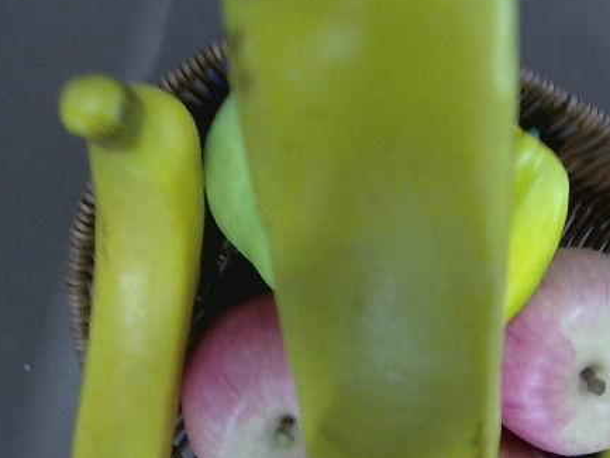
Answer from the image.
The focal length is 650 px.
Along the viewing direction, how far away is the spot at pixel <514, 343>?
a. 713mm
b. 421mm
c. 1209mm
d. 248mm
d
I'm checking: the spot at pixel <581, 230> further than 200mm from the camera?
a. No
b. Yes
b
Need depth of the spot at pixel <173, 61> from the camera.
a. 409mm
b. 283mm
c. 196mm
b
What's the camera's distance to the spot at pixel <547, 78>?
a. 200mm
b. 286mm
b
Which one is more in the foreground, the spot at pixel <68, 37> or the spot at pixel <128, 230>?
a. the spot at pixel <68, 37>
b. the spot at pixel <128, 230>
b
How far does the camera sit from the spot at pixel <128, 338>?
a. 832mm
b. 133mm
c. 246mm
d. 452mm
c
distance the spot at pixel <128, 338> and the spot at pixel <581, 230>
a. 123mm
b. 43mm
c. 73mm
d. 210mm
d
